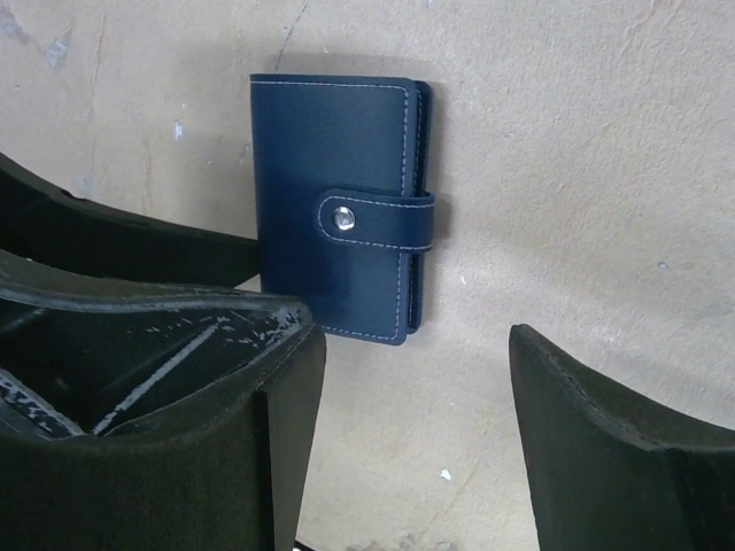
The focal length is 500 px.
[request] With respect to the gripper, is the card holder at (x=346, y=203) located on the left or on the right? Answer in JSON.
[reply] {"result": "left"}
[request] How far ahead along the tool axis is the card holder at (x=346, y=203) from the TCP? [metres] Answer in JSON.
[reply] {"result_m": 0.063}
